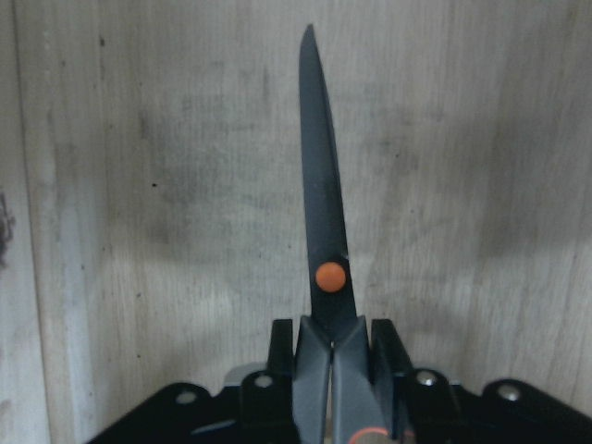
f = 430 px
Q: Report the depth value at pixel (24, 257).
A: around 13.2 cm
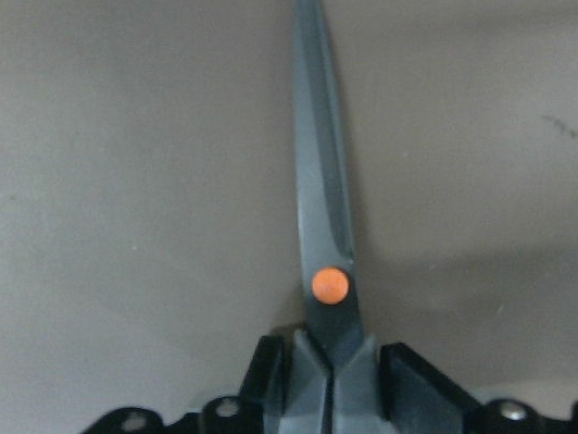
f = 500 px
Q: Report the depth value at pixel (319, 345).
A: around 14.1 cm
